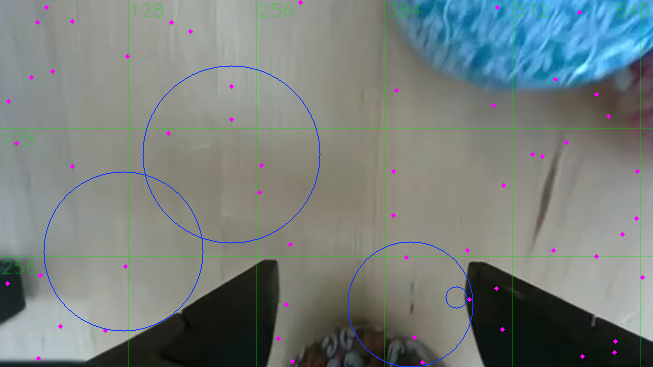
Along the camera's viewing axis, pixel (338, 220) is 13cm out.
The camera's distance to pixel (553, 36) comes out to 8cm.
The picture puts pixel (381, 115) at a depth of 12cm.
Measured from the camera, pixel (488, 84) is 9cm away.
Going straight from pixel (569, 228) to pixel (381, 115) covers 7cm.
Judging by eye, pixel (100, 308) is 14cm from the camera.
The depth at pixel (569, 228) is 13cm.
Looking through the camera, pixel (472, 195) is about 13cm away.
